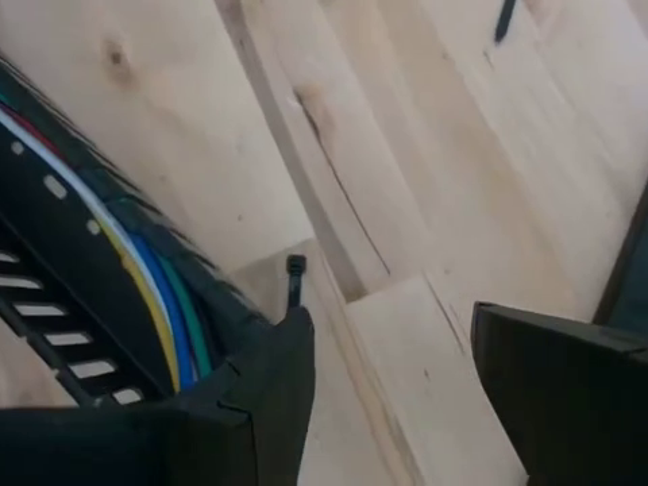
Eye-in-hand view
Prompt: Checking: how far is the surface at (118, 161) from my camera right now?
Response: 19.3cm.

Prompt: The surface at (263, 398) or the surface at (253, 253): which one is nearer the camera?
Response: The surface at (263, 398).

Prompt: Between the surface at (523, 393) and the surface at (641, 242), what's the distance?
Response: 12.9cm.

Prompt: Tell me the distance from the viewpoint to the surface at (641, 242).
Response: 16.8cm.

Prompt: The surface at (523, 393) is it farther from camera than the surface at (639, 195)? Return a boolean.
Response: False

